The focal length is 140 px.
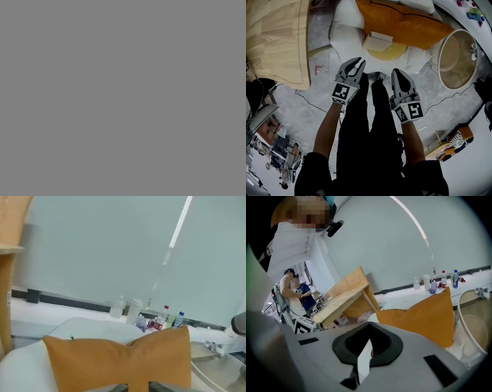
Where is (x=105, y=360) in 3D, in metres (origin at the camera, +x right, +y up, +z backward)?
(-0.044, -0.158, -0.303)

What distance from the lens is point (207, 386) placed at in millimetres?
452

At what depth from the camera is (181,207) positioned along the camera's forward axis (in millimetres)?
926

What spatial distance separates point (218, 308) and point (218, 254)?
66.9 cm

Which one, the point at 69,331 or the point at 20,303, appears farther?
the point at 20,303

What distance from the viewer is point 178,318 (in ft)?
3.369

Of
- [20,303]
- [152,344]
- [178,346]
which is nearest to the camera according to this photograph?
[152,344]

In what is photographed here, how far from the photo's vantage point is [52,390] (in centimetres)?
29.0

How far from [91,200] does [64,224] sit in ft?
0.671

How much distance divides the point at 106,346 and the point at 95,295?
597mm

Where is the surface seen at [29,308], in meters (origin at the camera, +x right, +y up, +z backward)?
(-0.552, -0.071, -0.739)

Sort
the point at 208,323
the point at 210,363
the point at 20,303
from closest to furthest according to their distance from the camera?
the point at 210,363 < the point at 20,303 < the point at 208,323

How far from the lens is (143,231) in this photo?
2.922ft

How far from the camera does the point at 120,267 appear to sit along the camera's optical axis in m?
0.909

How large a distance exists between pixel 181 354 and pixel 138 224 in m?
0.803

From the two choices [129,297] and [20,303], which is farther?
[129,297]

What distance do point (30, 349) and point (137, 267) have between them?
79.0 cm

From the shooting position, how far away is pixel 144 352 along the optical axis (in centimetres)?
34.7

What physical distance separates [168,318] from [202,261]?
0.608 m

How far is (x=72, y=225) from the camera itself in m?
0.735

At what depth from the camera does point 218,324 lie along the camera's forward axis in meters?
1.581

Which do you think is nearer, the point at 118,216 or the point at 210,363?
the point at 210,363

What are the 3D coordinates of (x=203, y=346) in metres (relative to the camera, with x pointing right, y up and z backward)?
(0.576, -0.367, -0.826)
